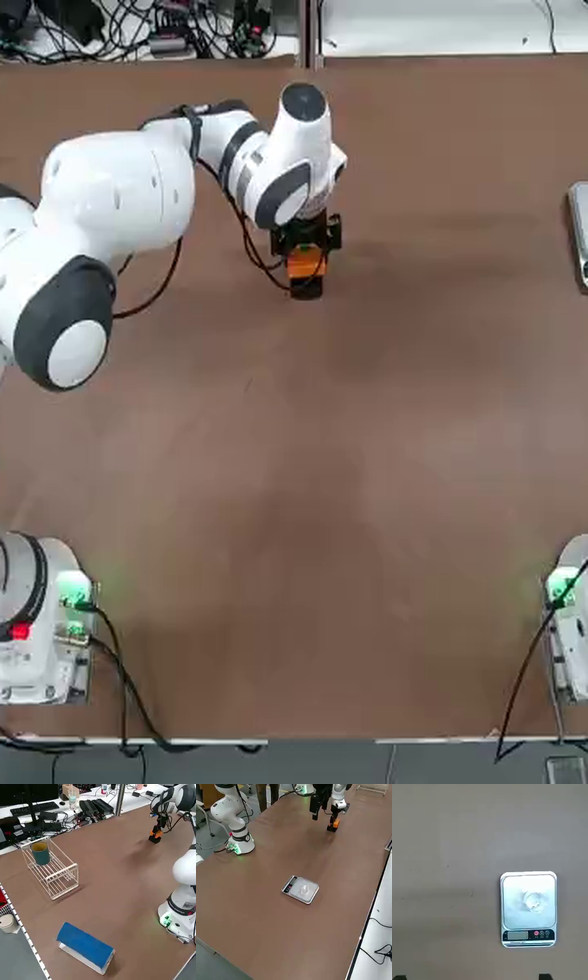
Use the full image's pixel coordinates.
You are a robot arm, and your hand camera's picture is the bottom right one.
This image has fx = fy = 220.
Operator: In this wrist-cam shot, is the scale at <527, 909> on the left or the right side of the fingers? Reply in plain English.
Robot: With respect to the fingers, the scale at <527, 909> is located on the right.
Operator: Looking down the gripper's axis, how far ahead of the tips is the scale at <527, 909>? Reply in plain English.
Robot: Measured along the approach axis, the fingertips are short of the scale at <527, 909> by 422 millimeters.
